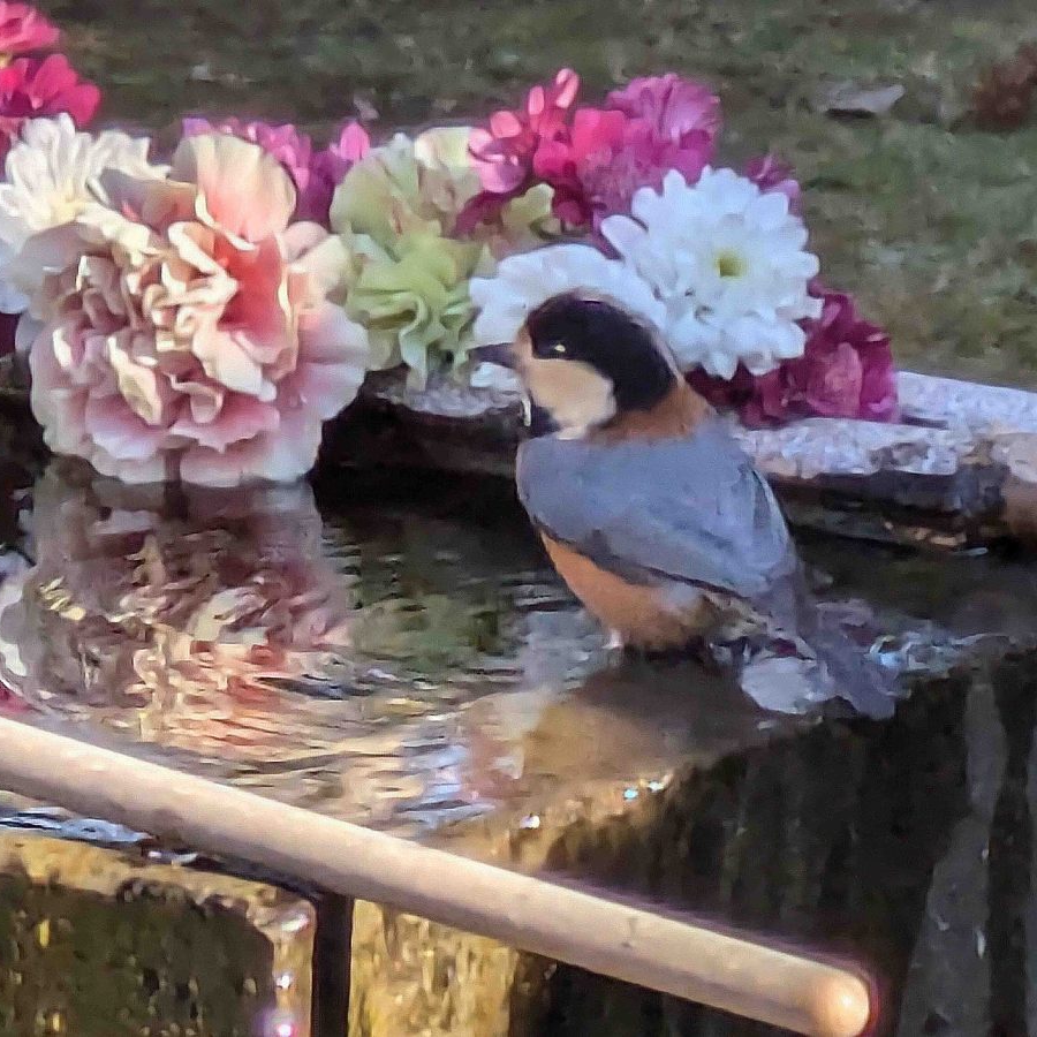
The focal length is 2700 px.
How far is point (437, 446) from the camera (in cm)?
70.9
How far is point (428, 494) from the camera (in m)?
0.69
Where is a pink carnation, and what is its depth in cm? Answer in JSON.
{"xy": [199, 327], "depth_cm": 65.9}
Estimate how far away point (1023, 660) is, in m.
0.57
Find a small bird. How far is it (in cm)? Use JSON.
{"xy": [668, 509], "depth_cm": 56.4}
